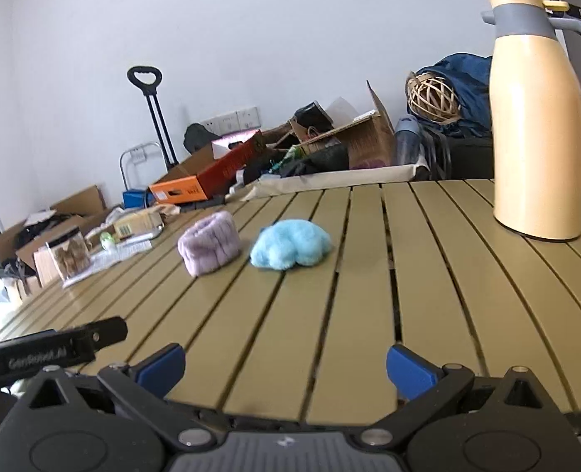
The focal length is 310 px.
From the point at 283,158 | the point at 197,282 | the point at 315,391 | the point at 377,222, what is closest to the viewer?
the point at 315,391

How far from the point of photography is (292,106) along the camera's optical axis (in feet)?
3.767

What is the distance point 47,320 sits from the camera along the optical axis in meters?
0.372

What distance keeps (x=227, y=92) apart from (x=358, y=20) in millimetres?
605

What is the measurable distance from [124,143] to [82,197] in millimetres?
459

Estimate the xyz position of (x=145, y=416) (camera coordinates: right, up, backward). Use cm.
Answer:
(-3.3, -4.0, -5.6)

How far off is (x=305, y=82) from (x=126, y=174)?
990 mm

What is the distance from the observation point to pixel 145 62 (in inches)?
46.23

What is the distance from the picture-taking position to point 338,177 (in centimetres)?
69.2

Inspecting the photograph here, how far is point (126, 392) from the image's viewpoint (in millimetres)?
66

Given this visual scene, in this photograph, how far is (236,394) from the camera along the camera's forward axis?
19.3cm

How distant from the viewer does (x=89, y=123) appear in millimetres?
1339

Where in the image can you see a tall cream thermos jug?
(537,119)

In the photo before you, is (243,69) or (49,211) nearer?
(243,69)

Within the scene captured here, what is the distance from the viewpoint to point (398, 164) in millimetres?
705

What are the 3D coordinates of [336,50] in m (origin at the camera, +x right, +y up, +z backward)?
(0.172, 0.714, -1.020)

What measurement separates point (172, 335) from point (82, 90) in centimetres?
169.5

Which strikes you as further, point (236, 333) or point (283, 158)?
point (283, 158)
